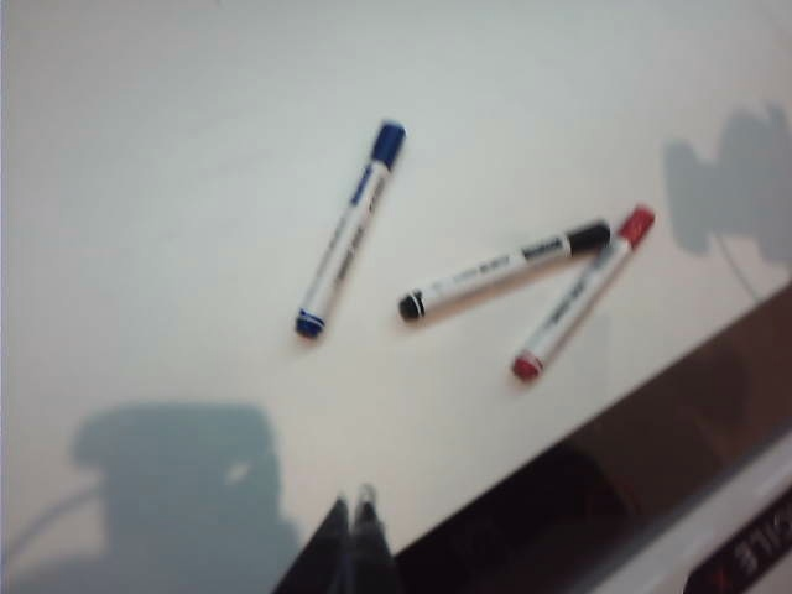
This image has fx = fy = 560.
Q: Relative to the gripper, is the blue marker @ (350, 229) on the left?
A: yes
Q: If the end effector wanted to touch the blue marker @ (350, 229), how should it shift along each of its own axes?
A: left by 25 millimetres, down by 42 millimetres, forward by 235 millimetres
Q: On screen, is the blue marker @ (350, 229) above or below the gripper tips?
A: above
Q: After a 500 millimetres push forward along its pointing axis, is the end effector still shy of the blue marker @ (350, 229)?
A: no
